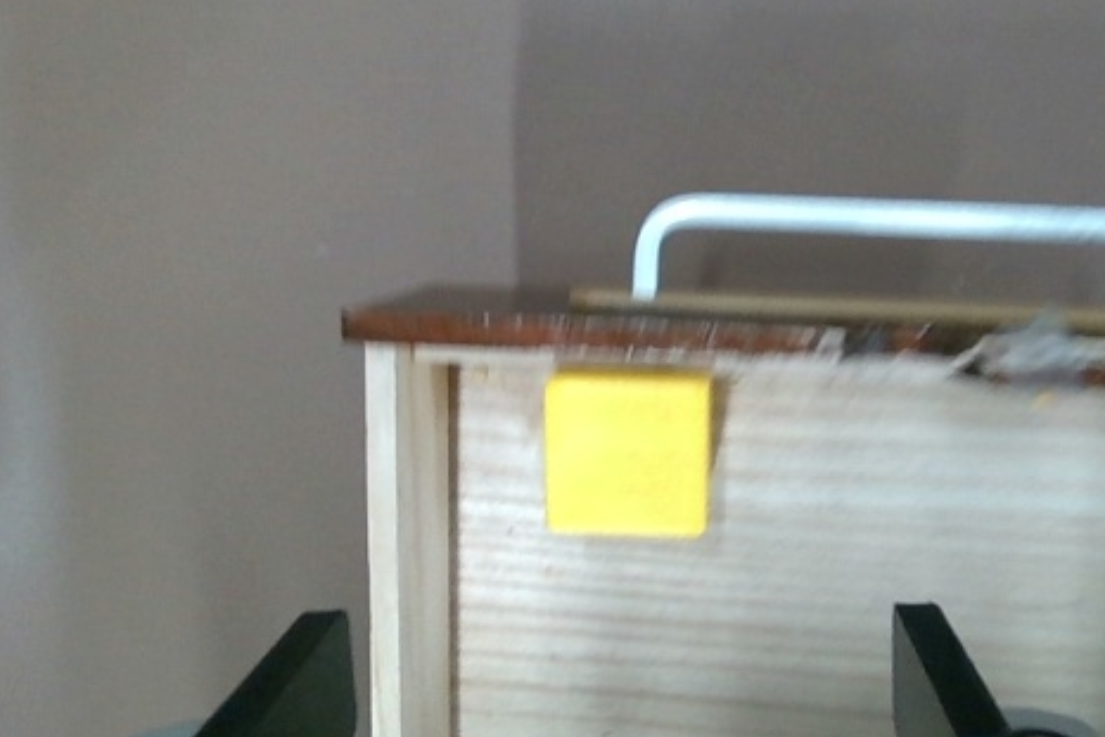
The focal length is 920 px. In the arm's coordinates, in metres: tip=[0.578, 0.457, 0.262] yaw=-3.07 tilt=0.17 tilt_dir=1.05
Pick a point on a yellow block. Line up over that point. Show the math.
Yellow block: at (627, 430)
Going straight down, the gripper lands at: (679, 394)
Offset right in the image: about -0.016 m
Offset up in the image: about -0.011 m
Image right, in the arm's axes = (cos(yaw), sin(yaw)) = (cos(-3.07), sin(-3.07)) = (-0.997, -0.072)
Image up, in the arm's axes = (-sin(yaw), cos(yaw)) = (0.072, -0.997)
Move = offset right * image right + offset up * image up = -0.016 * (-0.997, -0.072) + (-0.011) * (0.072, -0.997) = (0.015, 0.012) m
New position = tip + move = (0.578, 0.457) + (0.015, 0.012) = (0.593, 0.469) m
Length of the move = sqrt(0.015^2 + 0.012^2) = 0.019 m
Lined up before moving (within 0.02 m)? 0.019 < 0.02, so yes
